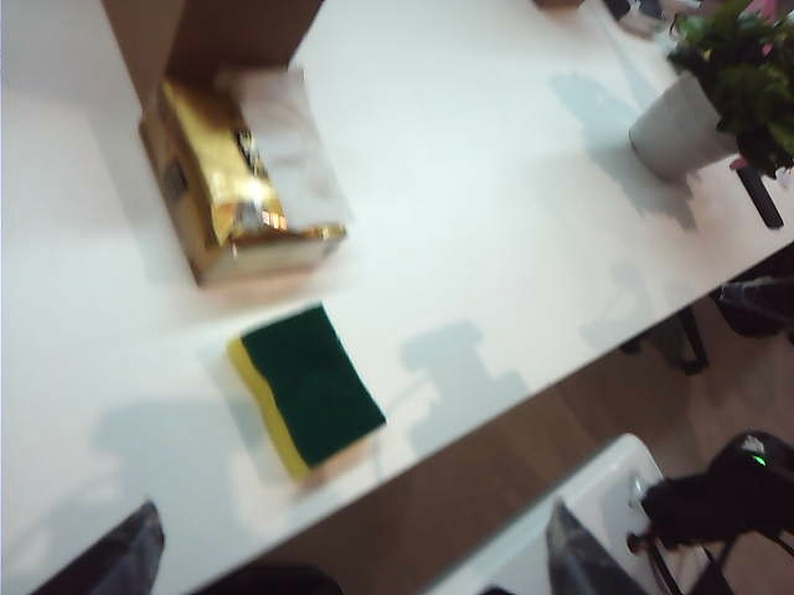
gripper to the sponge near (309,387): go left or go right?
left
Can you tell how far the sponge near (309,387) is from the camera in cm?
37.8 centimeters
